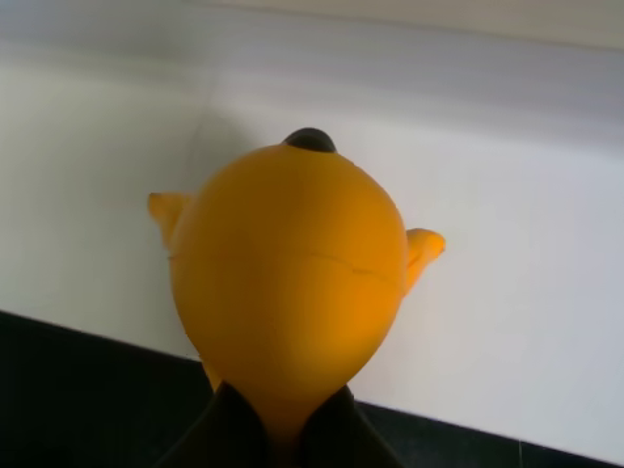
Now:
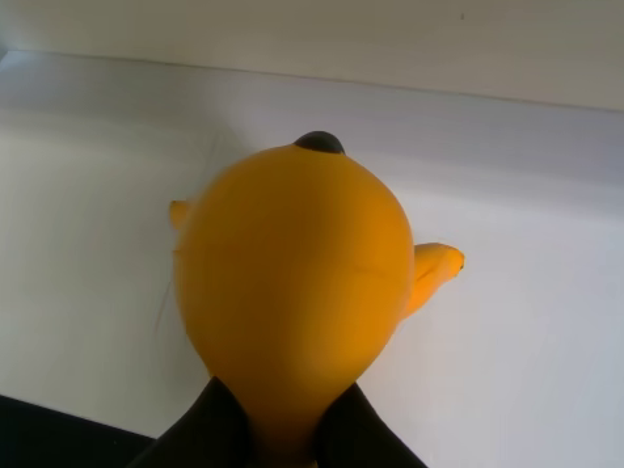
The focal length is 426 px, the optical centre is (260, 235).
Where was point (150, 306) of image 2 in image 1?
[152, 233]
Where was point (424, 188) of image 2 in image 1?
[419, 125]
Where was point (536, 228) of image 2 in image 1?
[524, 165]
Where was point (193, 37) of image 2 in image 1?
out of view
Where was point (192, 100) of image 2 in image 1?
[193, 36]
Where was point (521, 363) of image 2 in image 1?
[502, 288]
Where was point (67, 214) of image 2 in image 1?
[70, 146]
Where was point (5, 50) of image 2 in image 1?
out of view
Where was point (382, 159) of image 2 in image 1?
[379, 97]
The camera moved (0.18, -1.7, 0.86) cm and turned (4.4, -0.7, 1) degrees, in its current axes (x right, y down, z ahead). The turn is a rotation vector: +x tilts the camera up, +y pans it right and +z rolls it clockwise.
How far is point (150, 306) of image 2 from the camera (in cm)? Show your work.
Same point in image 1: (152, 233)
Lens distortion: small
Without the rotation = (152, 233) rotated by (-4.4, 0.7, -1) degrees = (158, 268)
Parallax in y = 268 - 306 = -38 px
Pixels from centre = 268 - 235 = 33 px
Depth = (focal length * move down - pixels from centre * move ahead) / parallax = (426 * (-1.7) - 33 * 0.86) / (-38) = (-724.2 - 28.38) / (-38) = -752.58 / (-38) = 19.8 cm
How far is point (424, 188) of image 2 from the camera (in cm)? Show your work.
Same point in image 1: (419, 125)
Lens distortion: small
Without the rotation = (419, 125) rotated by (-4.4, 0.7, -1) degrees = (421, 156)
Parallax in y = 156 - 188 = -32 px
Pixels from centre = 156 - 235 = -79 px
Depth = (focal length * move down - pixels from centre * move ahead) / parallax = (426 * (-1.7) - (-79) * 0.86) / (-32) = (-724.2 - (-67.94)) / (-32) = -656.26 / (-32) = 20.5 cm
